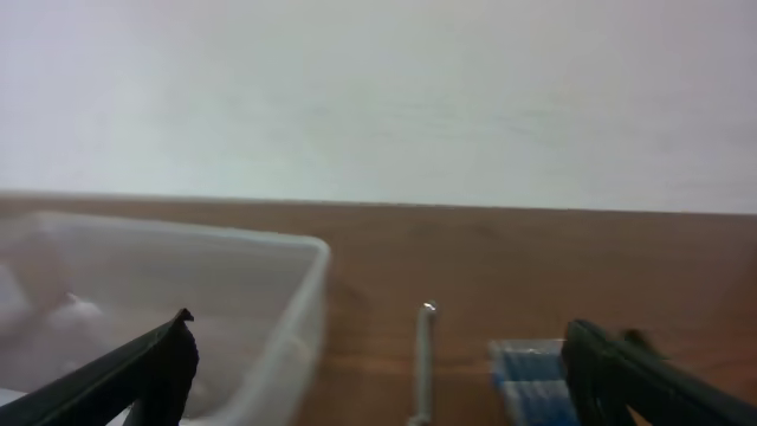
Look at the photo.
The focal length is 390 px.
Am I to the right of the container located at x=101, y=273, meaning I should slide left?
yes
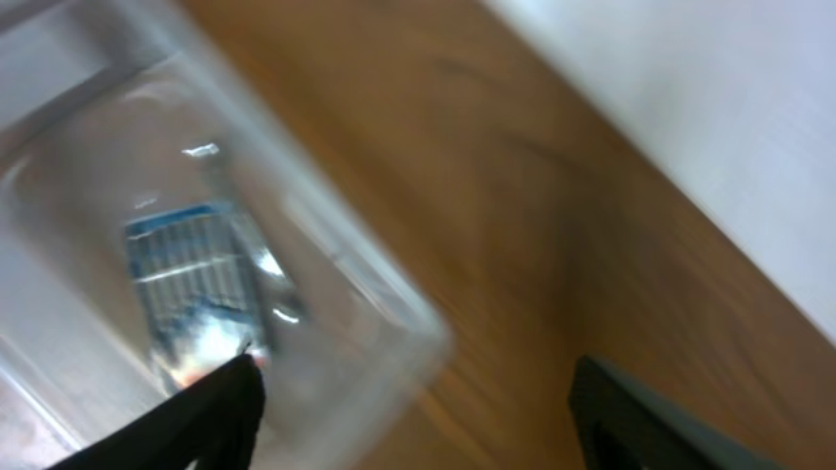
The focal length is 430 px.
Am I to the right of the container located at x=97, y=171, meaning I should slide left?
yes
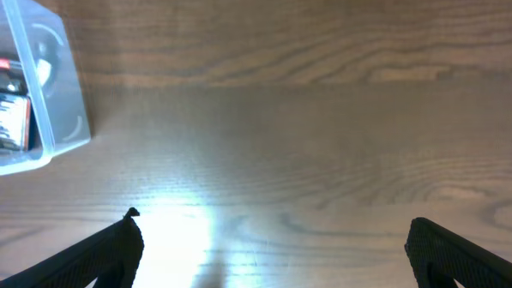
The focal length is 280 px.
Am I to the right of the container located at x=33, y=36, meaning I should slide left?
yes
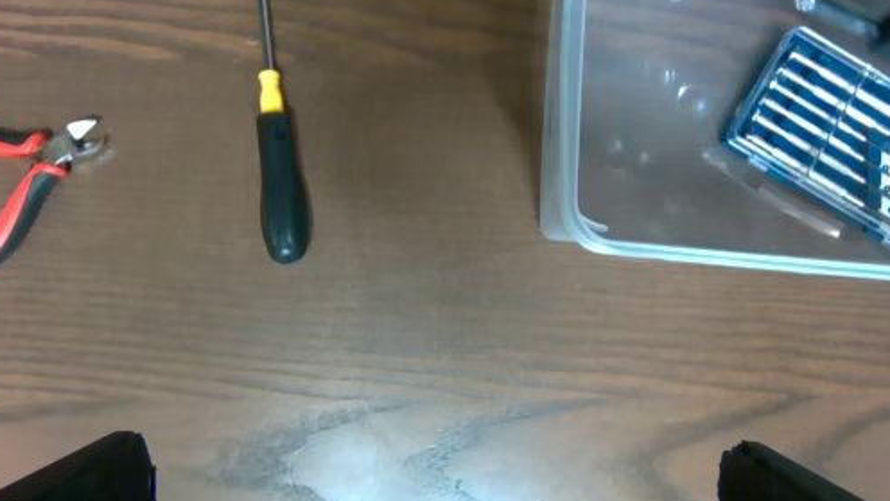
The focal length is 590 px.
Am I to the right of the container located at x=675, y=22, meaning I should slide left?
no
